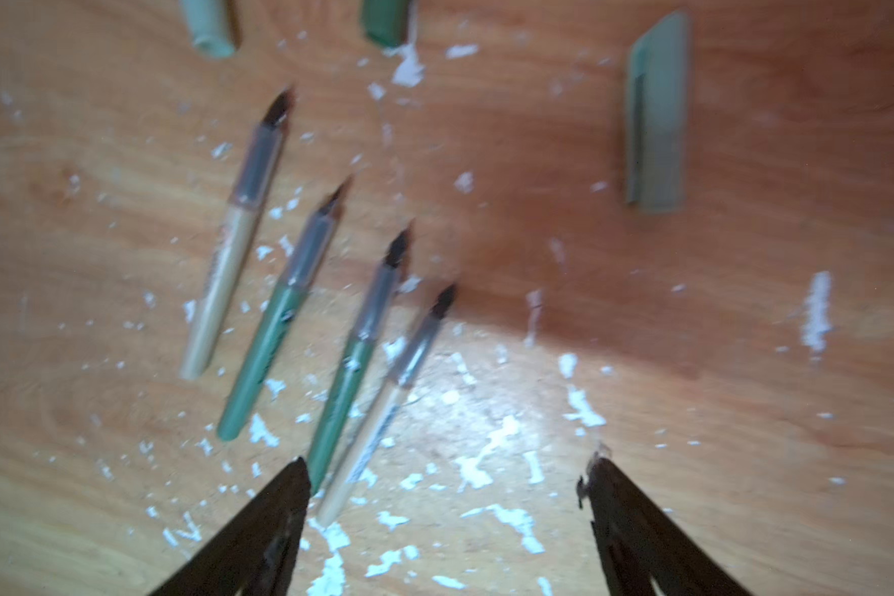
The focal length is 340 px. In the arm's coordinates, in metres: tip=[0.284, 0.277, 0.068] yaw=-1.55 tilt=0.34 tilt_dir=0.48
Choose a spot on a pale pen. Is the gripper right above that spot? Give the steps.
Pale pen: pixel (385, 399)
Where the gripper would land: (465, 386)
Error right in the picture ≈ -0.035 m
Error up in the picture ≈ -0.006 m
Picture right, in the arm's axes = (cos(yaw), sin(yaw)) = (cos(-1.55), sin(-1.55)) = (0.021, -1.000)
Picture up, in the arm's axes = (-sin(yaw), cos(yaw)) = (1.000, 0.021)
Move = error right × picture right + error up × picture up = -0.035 × (0.021, -1.000) + (-0.006) × (1.000, 0.021) = (-0.007, 0.035) m
Goal = tip + move = (0.284, 0.277) + (-0.007, 0.035) = (0.277, 0.312) m
Distance to move = √((-0.007)² + 0.035²) = 0.036 m
Lined up (within 0.02 m)? 0.036 ≥ 0.02, so no
